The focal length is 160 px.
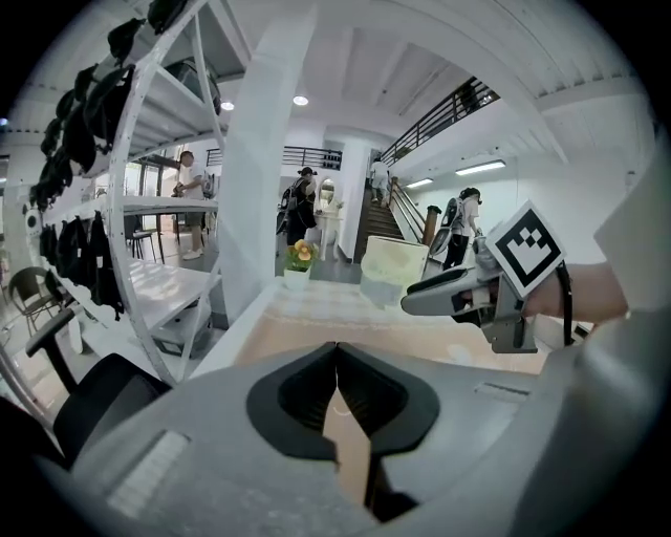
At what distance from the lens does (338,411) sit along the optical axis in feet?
0.507

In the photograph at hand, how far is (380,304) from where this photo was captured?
421 mm

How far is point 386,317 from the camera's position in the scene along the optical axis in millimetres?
383

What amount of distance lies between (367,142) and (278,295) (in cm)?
663.8

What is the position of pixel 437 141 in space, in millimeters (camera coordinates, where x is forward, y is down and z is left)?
(2333, -2530, -2049)

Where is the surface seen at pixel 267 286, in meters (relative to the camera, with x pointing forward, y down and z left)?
(0.457, 0.060, 0.205)

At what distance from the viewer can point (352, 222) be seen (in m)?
2.865

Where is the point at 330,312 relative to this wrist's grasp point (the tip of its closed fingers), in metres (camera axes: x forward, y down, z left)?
(0.270, 0.057, 0.019)

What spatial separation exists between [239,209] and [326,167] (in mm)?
5823

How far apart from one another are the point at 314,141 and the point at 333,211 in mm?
4194

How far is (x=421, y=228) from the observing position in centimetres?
312.8

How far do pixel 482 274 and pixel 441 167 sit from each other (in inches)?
179.13

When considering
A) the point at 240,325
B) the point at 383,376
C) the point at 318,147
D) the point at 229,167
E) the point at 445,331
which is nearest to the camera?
the point at 383,376

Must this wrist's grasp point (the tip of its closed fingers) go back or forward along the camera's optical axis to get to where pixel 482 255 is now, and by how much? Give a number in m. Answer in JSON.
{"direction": "forward", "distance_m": 0.035}

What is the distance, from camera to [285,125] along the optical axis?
0.659 meters

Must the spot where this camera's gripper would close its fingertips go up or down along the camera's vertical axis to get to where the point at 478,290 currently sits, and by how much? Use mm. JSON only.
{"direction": "up", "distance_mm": 29}

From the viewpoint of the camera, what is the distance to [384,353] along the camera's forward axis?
8.5 centimetres

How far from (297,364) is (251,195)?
712 millimetres

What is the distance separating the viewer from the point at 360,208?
2.575 metres

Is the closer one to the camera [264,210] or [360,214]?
[264,210]

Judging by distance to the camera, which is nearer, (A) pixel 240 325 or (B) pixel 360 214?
(A) pixel 240 325

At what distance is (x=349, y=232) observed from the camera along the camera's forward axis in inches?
118.64

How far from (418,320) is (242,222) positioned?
2.458ft

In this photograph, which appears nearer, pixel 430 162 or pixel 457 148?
pixel 457 148

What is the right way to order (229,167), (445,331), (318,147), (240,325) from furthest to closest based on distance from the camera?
(318,147) → (229,167) → (445,331) → (240,325)

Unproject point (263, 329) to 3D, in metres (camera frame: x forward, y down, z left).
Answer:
(0.279, 0.121, 0.138)

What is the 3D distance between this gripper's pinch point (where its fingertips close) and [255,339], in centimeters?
21.9
